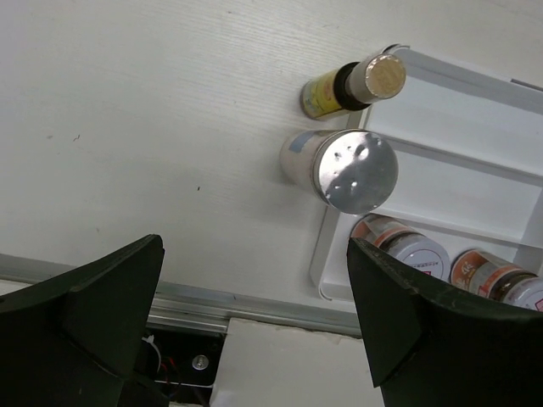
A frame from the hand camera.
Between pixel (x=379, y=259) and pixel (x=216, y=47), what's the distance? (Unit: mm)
They're about 296 mm apart.
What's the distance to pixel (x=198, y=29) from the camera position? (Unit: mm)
Maybe 326 mm.
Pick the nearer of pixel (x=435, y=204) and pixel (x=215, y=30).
Pixel (x=215, y=30) is nearer.
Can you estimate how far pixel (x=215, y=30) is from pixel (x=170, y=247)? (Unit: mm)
It comes to 231 mm.
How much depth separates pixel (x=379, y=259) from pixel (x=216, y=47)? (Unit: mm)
That's about 221 mm.
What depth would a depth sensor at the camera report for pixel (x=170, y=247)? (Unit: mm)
The camera is 371 mm from pixel (x=170, y=247).
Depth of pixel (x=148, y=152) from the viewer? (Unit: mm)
Roughly 346 mm from the viewpoint.
